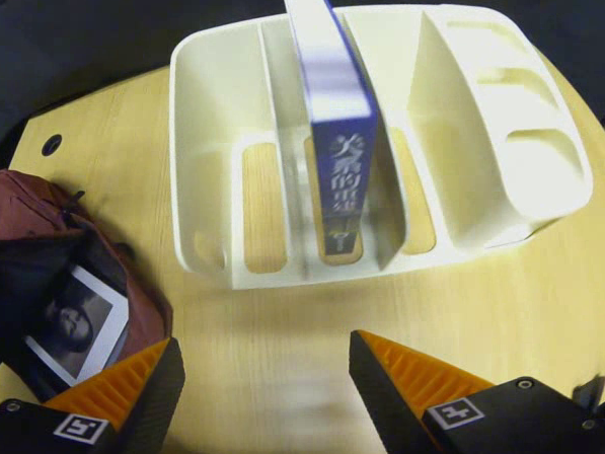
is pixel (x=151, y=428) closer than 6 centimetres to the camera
No
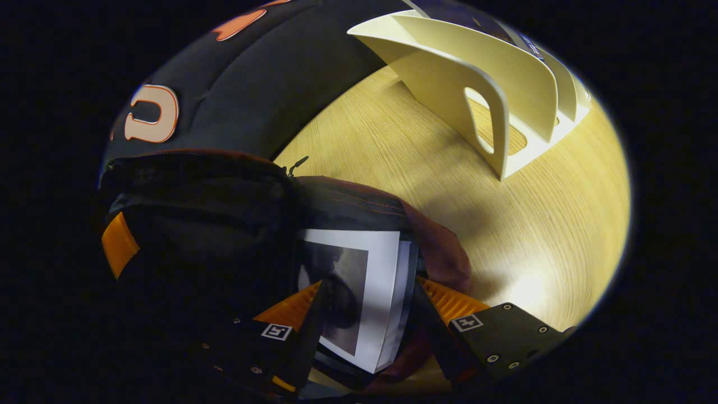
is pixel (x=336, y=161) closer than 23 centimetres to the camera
No
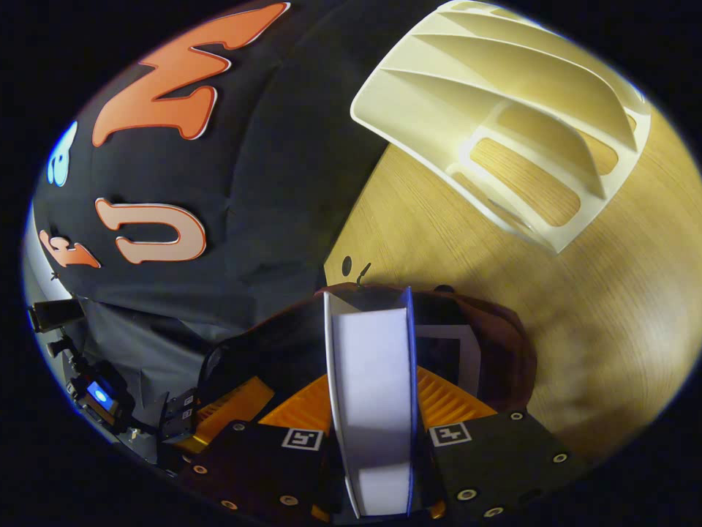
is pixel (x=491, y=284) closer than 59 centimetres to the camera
Yes
